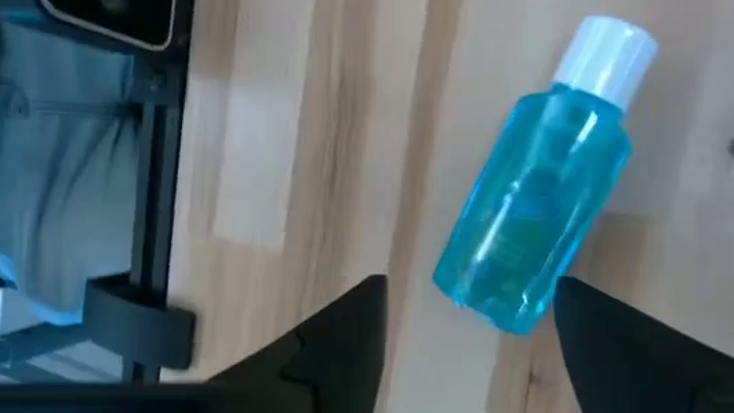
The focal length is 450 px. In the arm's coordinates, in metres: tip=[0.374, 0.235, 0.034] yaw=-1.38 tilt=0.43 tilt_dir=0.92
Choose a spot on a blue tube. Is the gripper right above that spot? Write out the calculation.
Blue tube: pixel (534, 205)
Going straight down, the gripper lands at: (486, 279)
Gap right in the picture ~ 0.013 m
Gap up in the picture ~ 0.021 m
Picture right, in the arm's axes = (cos(yaw), sin(yaw)) = (cos(-1.38), sin(-1.38)) = (0.190, -0.982)
Picture up, in the arm's axes = (-sin(yaw), cos(yaw)) = (0.982, 0.190)
Move = gap right * picture right + gap up * picture up = 0.013 * (0.190, -0.982) + 0.021 * (0.982, 0.190) = (0.023, -0.009) m
New position = tip + move = (0.374, 0.235) + (0.023, -0.009) = (0.397, 0.226) m
Distance to move = sqrt(0.023**2 + (-0.009)**2) = 0.025 m
Lined up (within 0.02 m)? 0.025 >= 0.02, so no
